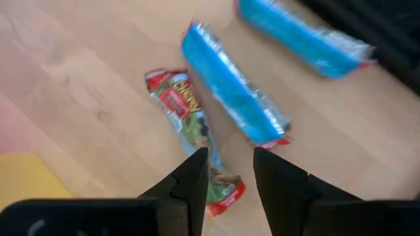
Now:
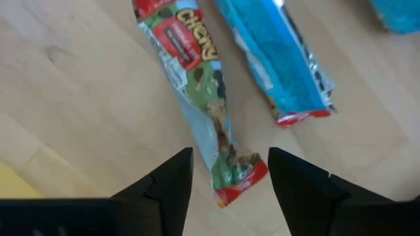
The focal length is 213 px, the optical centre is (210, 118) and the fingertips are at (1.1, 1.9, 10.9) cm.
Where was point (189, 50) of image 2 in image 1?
[181, 106]
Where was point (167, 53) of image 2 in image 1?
[168, 109]
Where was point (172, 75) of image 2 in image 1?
[173, 123]
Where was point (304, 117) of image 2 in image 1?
[273, 146]
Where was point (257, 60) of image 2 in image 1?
[230, 108]
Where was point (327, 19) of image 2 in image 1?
[282, 75]
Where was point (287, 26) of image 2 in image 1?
[243, 85]
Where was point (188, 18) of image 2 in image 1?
[180, 86]
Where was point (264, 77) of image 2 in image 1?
[238, 119]
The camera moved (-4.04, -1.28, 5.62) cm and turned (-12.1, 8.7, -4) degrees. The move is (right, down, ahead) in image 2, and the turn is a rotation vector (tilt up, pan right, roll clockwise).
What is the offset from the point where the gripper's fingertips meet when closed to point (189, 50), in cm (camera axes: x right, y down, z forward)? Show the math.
Match in image 1: (181, 106)
Lens distortion: small
Corrected for the turn = (181, 106) rotated by (12.1, -8.7, 4) degrees = (148, 55)
Shift in x = 148 − 189 = -41 px
Pixels from centre = 148 − 210 = -62 px
Depth = (focal length × move right − pixels from centre × move ahead) / shift = (213 × (-4.04) − (-62) × 5.62) / (-41) = (-860.52 − (-348.44)) / (-41) = -512.08 / (-41) = 12.5 cm
Right of the camera = (x − centre x) × depth / focal length = (189 − 210) × 12.5 / 213 = -1.2 cm
Down from the camera = (y − centre y) × depth / focal length = (50 − 118) × 12.5 / 213 = -4.0 cm
From the fingertips = (right, down, depth) − fingertips = (-1.2, -4.0, 12.5) − (1.1, 1.9, 10.9) = (-2.3, -5.9, 1.6) cm
Between the fingers? no
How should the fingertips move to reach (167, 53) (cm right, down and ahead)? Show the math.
Match in image 1: (168, 109)
Lens distortion: small
Corrected for the turn = (168, 109) rotated by (12.1, -8.7, 4) degrees = (133, 57)
Shift in x = 133 − 167 = -34 px
Pixels from centre = 133 − 210 = -77 px
Depth = (focal length × move right − pixels from centre × move ahead) / shift = (213 × (-4.04) − (-77) × 5.62) / (-34) = (-860.52 − (-432.74)) / (-34) = -427.78 / (-34) = 12.6 cm
Right of the camera = (x − centre x) × depth / focal length = (167 − 210) × 12.6 / 213 = -2.5 cm
Down from the camera = (y − centre y) × depth / focal length = (53 − 118) × 12.6 / 213 = -3.8 cm
From the fingertips = (right, down, depth) − fingertips = (-2.5, -3.8, 12.6) − (1.1, 1.9, 10.9) = (-3.6, -5.7, 1.7) cm
Between the fingers? no
